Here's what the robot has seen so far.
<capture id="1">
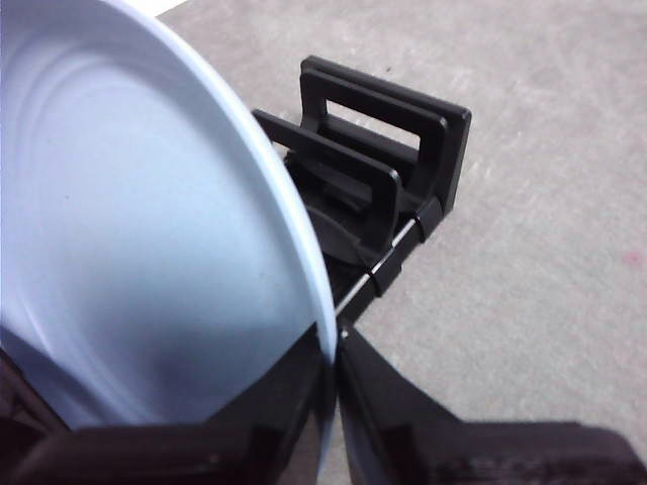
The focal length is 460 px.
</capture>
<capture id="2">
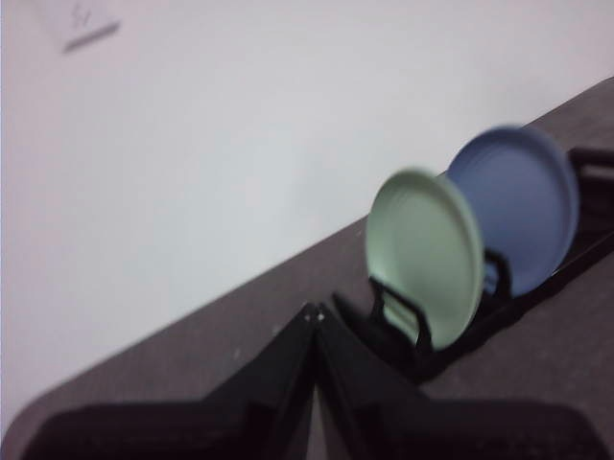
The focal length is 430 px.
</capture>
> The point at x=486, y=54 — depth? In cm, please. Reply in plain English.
Along the camera's viewing axis, the point at x=486, y=54 is 87.0 cm out.
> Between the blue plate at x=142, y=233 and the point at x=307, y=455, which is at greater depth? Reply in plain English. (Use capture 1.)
Between the point at x=307, y=455 and the blue plate at x=142, y=233, the one that lies farther from the camera is the blue plate at x=142, y=233.
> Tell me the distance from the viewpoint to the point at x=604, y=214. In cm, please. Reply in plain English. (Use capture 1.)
The camera sees the point at x=604, y=214 at a depth of 30.5 cm.
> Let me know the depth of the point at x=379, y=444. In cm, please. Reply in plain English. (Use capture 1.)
Along the camera's viewing axis, the point at x=379, y=444 is 7.5 cm out.
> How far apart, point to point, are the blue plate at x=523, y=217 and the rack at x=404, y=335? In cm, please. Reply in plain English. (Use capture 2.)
Between the blue plate at x=523, y=217 and the rack at x=404, y=335, the distance is 19.0 cm.
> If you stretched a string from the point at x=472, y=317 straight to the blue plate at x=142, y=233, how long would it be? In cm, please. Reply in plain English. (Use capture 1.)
The distance separating the point at x=472, y=317 and the blue plate at x=142, y=233 is roughly 18.9 cm.
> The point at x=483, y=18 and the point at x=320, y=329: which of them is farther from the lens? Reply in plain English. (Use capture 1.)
Between the point at x=483, y=18 and the point at x=320, y=329, the more distant from the lens is the point at x=483, y=18.
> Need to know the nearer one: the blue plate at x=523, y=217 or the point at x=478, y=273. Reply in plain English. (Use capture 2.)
Between the blue plate at x=523, y=217 and the point at x=478, y=273, the one more in the foreground is the point at x=478, y=273.
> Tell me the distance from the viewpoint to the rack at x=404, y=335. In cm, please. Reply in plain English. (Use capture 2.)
The distance from the camera to the rack at x=404, y=335 is 48.0 cm.
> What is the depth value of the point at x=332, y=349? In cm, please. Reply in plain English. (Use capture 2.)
The distance from the camera to the point at x=332, y=349 is 10.0 cm.
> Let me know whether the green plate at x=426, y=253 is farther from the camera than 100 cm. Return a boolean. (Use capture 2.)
false
